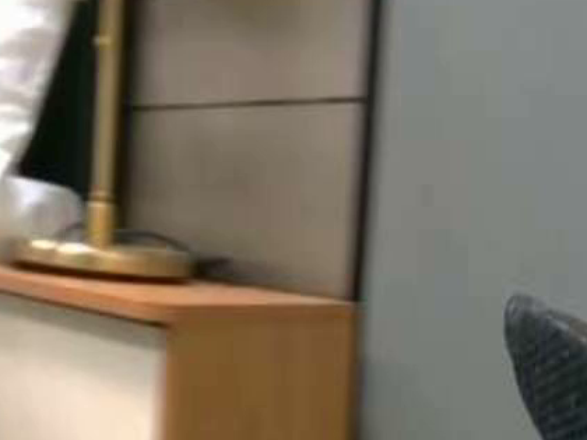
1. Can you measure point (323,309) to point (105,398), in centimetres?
About 28.0cm, straight-line.
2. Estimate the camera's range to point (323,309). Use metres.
I'd say 0.792m.
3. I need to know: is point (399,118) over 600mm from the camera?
yes
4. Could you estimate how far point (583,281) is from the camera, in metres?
I'd estimate 0.792m.
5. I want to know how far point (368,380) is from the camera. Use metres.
It's roughly 0.880m from the lens.
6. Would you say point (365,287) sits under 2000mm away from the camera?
yes
